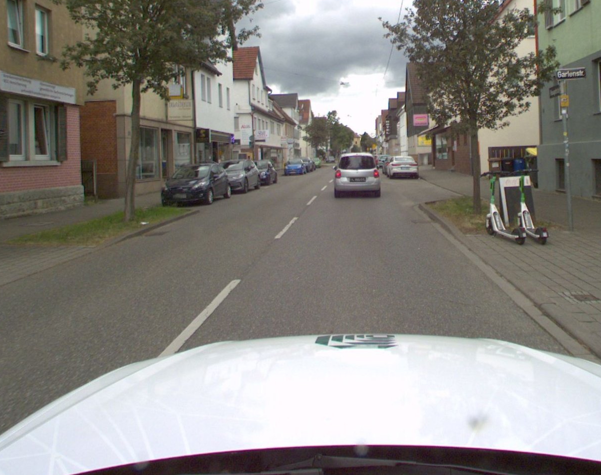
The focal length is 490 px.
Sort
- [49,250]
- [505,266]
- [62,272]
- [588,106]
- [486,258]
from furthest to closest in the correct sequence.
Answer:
1. [588,106]
2. [49,250]
3. [62,272]
4. [486,258]
5. [505,266]

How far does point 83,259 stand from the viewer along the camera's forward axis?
28.3 feet

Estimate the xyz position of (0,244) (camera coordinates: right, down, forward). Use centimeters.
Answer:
(-561, 5, 997)

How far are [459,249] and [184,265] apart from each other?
167 inches

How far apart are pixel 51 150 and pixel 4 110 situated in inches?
95.8

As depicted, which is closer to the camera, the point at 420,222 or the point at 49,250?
the point at 49,250

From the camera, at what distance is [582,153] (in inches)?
510

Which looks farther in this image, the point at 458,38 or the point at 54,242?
the point at 458,38

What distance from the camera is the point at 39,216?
14995 millimetres

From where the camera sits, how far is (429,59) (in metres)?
10.6

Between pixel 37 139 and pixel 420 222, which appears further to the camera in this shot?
pixel 37 139

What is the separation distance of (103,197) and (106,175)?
989mm

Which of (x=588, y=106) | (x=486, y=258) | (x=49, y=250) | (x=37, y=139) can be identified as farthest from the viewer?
(x=37, y=139)

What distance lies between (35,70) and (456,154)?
24.5m

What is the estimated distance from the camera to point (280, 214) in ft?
43.3

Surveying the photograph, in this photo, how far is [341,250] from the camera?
25.8ft

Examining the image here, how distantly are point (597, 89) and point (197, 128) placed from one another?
21.3 metres

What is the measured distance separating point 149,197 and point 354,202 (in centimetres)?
935

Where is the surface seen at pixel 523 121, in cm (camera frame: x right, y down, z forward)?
(1249, -632, 2541)

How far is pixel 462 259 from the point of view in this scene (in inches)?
277

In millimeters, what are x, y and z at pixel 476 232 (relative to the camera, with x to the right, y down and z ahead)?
(3425, -97, 9202)

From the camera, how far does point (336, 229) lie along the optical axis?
10195 mm

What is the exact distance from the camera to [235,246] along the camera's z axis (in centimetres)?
889
